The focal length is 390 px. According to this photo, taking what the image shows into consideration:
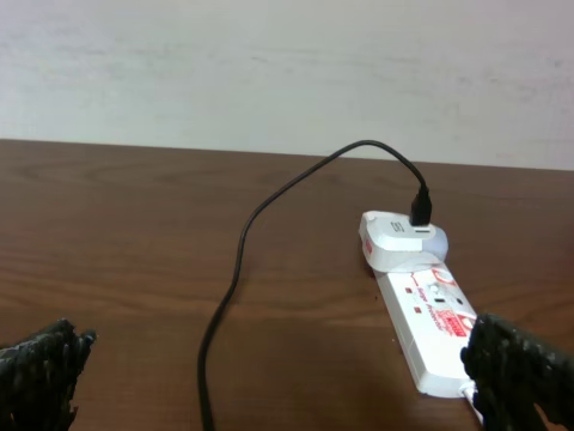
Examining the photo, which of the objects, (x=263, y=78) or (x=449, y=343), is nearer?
(x=449, y=343)

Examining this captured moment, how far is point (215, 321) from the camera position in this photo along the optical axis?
31.8 cm

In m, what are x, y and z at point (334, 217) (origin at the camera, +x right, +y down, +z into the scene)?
(0.056, 0.002, 0.474)

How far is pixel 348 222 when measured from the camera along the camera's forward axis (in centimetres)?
46.6

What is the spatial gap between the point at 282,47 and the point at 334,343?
406 millimetres

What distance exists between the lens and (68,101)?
56.2cm

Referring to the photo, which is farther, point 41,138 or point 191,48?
point 41,138

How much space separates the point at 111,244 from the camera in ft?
1.29

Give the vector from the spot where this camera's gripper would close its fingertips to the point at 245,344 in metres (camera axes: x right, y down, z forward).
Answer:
(-0.027, 0.066, 0.208)

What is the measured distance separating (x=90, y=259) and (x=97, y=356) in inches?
4.83

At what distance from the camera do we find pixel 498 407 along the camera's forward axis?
0.09m

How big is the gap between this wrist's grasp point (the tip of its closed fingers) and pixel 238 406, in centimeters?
19.1

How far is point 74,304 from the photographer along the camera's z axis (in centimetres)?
32.0

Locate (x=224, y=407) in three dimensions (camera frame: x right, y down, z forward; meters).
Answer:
(-0.042, 0.128, 0.257)

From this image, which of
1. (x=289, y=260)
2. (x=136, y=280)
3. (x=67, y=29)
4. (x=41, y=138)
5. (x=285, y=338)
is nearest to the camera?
(x=285, y=338)

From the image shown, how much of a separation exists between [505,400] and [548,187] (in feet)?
2.02

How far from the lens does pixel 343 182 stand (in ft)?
1.82

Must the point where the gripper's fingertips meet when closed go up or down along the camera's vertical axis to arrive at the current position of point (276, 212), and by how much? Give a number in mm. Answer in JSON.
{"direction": "up", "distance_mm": 38}

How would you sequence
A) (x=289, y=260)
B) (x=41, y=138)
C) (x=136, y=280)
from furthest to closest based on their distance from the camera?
(x=41, y=138), (x=289, y=260), (x=136, y=280)

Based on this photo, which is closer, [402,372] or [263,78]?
[402,372]

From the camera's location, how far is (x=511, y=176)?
61.3 cm

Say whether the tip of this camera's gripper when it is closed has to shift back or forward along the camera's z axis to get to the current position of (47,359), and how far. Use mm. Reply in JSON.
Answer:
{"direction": "back", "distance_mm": 18}

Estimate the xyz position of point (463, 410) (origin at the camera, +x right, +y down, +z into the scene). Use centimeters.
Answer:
(12.1, 13.3, 27.3)

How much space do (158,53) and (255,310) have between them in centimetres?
39.8

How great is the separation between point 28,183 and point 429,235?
1.594 ft

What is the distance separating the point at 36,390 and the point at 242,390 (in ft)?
0.71

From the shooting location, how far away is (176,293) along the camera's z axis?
34.3 centimetres
